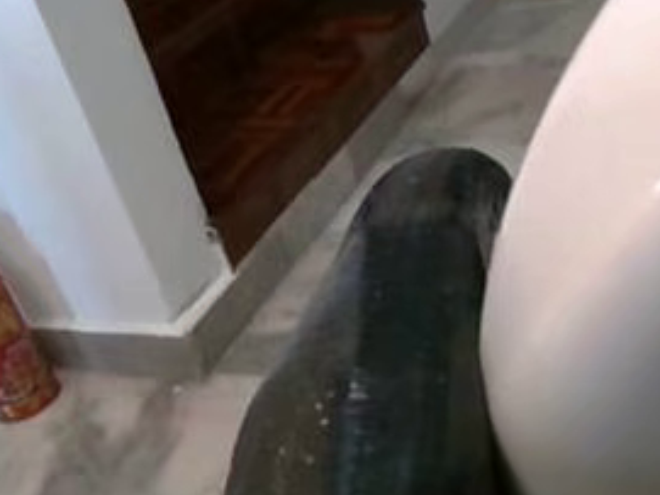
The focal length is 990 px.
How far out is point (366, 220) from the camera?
7.7cm

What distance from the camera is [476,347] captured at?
6.4cm

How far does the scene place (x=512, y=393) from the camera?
58 millimetres

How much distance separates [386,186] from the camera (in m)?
0.083
